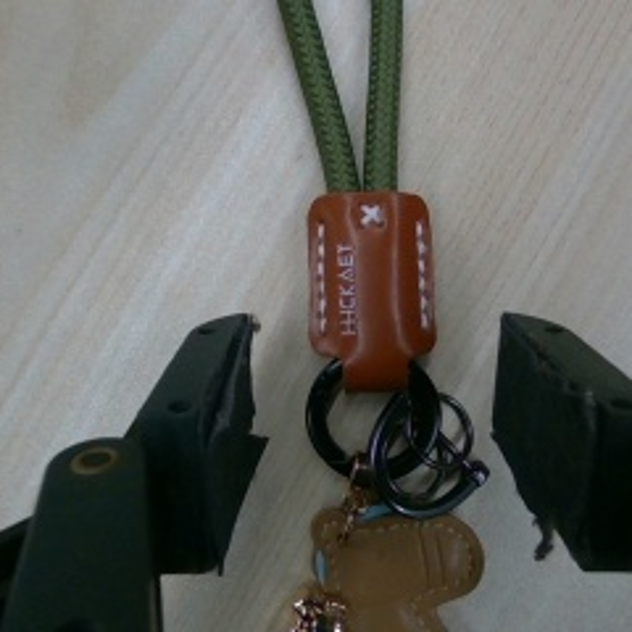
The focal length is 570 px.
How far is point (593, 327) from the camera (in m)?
0.12
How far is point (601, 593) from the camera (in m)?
0.12
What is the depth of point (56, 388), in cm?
12.3
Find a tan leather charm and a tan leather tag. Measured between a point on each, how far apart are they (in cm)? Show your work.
Tan leather charm: pixel (372, 330), depth ≈ 10.9 cm
Tan leather tag: pixel (409, 564), depth ≈ 11.5 cm
Gap in the image plane ≈ 4.8 cm
Depth gap = 11.5 − 10.9 = 0.6 cm
Total distance = √(gap in the image plane² + depth gap²) = √(4.8² + 0.6²) = 4.8 cm
